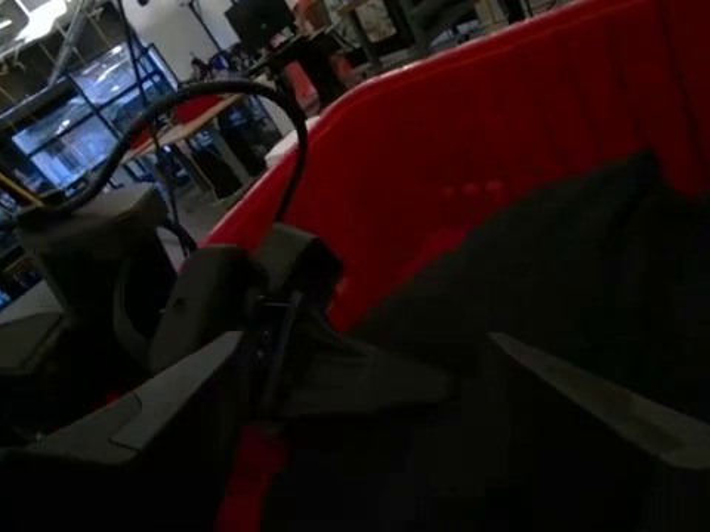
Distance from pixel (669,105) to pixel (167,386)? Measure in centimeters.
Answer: Approximately 39.2 cm.
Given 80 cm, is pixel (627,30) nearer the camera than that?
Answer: Yep.
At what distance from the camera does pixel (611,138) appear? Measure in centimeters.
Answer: About 39.0 cm from the camera.
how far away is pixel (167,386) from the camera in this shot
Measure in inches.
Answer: Roughly 3.0 in from the viewpoint.
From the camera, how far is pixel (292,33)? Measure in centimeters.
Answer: Somewhere near 402.9 cm.
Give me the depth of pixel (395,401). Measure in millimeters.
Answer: Pixel (395,401) sits about 201 mm away.
